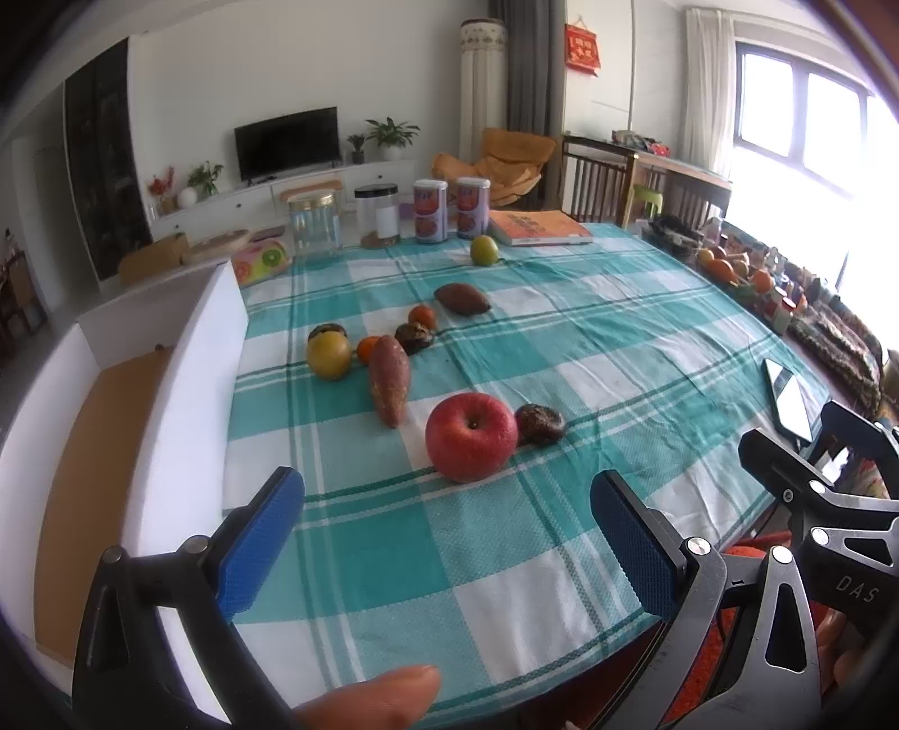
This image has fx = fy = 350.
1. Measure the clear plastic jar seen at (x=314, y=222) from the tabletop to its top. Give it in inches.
4.9in
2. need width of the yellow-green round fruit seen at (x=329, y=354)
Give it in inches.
1.8in
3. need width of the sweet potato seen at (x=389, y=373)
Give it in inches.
1.5in
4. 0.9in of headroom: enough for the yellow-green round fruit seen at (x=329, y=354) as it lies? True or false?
False
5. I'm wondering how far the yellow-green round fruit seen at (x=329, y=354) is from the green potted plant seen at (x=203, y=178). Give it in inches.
115.4in
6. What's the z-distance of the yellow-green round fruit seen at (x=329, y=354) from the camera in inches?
12.9in
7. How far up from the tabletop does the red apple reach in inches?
2.2in
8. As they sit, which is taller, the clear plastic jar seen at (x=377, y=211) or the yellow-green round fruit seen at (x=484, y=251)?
The clear plastic jar
